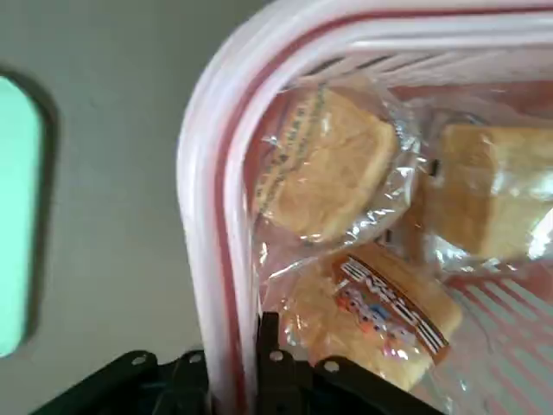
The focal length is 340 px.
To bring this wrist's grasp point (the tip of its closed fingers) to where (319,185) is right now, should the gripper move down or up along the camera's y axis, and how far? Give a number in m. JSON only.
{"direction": "up", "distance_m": 0.067}

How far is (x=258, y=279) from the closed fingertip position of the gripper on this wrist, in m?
0.071

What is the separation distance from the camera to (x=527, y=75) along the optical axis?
19.5 cm

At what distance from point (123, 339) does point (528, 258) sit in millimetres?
354

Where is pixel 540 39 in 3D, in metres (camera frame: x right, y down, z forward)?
(0.063, -0.041, 0.080)

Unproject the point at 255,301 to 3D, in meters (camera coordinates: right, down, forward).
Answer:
(-0.007, 0.029, 0.105)

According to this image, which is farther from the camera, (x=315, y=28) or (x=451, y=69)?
(x=451, y=69)

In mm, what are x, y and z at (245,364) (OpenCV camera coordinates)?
(-10, 47, 101)

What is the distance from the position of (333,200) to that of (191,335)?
234 mm

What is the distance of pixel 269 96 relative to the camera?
0.076 meters

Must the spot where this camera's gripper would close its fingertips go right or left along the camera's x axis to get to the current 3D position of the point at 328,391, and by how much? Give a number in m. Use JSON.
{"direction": "right", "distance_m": 0.024}

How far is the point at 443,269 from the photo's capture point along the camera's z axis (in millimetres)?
243

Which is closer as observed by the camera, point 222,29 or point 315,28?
point 315,28

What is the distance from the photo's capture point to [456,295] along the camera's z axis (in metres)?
0.252

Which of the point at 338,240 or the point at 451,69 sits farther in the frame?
the point at 338,240

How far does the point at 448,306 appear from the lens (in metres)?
0.188

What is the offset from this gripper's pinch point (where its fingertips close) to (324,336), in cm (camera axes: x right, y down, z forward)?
(3.3, 1.2, 1.8)

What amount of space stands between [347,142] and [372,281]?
0.075 metres

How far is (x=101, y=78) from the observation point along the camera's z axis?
0.260m

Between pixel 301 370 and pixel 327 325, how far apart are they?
7.5cm

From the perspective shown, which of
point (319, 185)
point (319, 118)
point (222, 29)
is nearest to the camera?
point (319, 118)

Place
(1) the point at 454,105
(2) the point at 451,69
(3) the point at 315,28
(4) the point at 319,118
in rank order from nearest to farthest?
(3) the point at 315,28 → (2) the point at 451,69 → (4) the point at 319,118 → (1) the point at 454,105

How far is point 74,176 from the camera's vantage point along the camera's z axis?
283 millimetres

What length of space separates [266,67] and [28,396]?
1.458ft

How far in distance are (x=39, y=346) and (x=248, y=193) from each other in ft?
1.058

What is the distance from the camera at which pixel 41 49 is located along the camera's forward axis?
252 millimetres

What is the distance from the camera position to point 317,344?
6.89 inches
